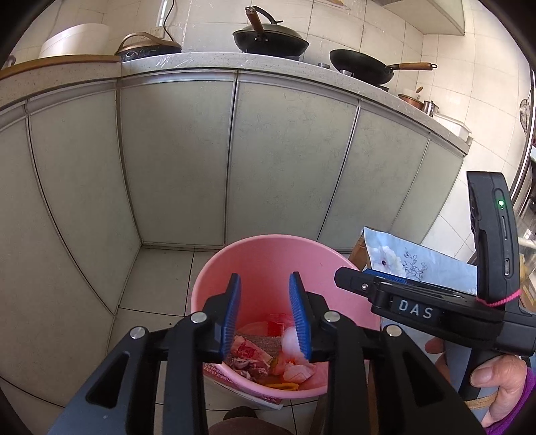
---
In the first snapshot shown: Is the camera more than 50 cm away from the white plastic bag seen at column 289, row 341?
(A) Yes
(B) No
B
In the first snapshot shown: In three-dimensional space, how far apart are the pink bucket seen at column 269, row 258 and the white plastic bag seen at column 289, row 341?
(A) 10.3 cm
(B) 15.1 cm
B
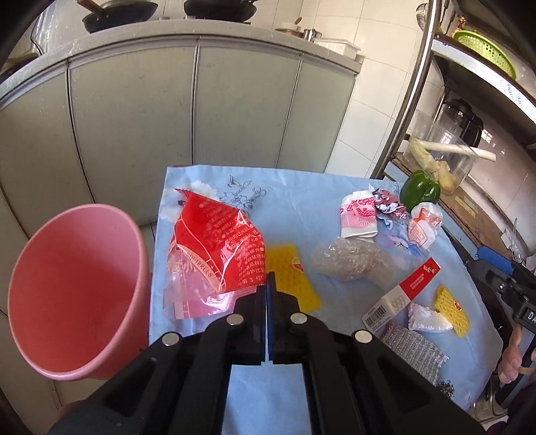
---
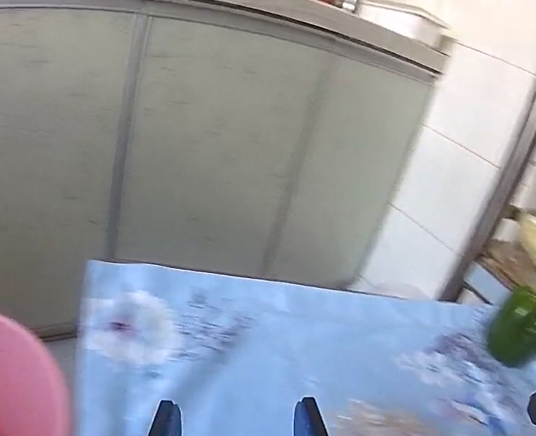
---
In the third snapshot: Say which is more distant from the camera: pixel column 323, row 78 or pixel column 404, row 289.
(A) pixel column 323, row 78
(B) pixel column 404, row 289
B
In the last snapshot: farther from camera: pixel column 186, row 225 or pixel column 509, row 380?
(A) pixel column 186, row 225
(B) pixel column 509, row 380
A
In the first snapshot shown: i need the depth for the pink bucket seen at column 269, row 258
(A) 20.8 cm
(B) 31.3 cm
B
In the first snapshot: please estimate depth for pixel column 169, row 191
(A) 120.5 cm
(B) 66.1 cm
B
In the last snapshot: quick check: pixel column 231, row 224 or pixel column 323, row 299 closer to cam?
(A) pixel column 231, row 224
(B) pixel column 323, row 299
B
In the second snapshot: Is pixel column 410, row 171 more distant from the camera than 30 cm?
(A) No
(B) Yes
B
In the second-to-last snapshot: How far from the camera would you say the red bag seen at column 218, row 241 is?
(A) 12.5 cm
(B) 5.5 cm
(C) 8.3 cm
A
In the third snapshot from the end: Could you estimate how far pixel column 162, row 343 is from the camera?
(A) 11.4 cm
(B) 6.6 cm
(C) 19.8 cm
B
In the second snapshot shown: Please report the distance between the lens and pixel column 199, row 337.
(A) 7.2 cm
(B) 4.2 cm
A
